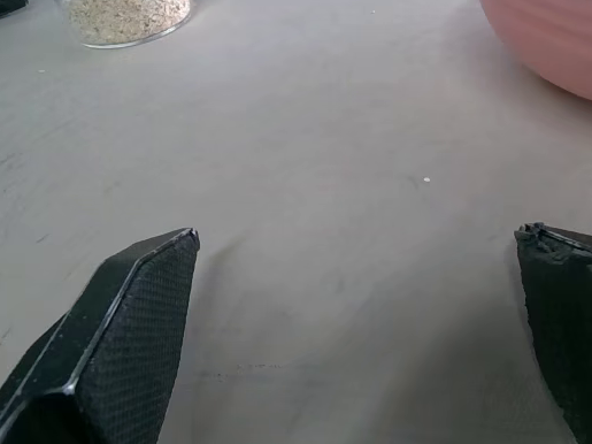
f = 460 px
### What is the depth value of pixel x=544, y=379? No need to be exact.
8 cm

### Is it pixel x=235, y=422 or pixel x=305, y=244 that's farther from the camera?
pixel x=305, y=244

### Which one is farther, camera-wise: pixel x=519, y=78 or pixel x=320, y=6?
pixel x=320, y=6

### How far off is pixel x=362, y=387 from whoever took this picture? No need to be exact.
9 cm

